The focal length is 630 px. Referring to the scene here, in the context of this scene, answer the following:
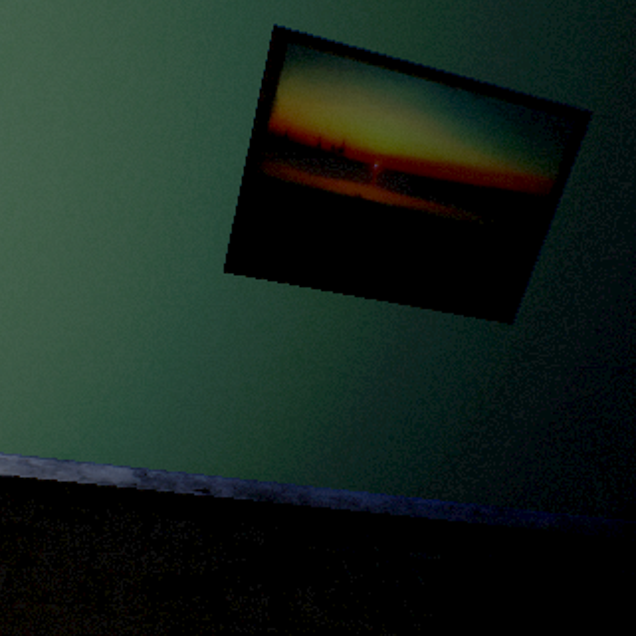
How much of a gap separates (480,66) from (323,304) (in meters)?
1.18

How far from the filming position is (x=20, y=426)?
110 inches

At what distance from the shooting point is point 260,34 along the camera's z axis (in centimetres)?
260

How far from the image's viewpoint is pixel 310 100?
2717 millimetres

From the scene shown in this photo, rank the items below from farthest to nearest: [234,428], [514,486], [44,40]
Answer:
1. [514,486]
2. [234,428]
3. [44,40]

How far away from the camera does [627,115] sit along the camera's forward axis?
123 inches

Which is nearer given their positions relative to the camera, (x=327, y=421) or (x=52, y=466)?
(x=52, y=466)

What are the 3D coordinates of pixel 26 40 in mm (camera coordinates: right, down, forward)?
(-1102, -1033, 2376)

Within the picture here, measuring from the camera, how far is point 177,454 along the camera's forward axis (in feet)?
9.95

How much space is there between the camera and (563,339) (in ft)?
11.2

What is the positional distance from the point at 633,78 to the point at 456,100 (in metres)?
0.82

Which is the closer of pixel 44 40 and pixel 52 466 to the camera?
pixel 44 40

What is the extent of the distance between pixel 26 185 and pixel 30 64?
0.45 metres

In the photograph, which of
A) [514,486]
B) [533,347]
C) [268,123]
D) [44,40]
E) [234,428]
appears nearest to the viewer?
[44,40]

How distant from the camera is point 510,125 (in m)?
2.98

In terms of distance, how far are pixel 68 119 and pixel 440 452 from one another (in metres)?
2.42

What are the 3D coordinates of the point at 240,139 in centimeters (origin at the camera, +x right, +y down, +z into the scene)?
(-34, -73, 269)

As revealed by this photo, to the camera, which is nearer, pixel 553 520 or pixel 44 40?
pixel 44 40

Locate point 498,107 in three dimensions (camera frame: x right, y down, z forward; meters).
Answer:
(0.75, -0.88, 2.94)

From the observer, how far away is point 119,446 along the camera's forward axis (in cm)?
294

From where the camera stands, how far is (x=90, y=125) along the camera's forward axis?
8.25 ft

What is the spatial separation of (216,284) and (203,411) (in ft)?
2.07

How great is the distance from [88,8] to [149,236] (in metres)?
0.87
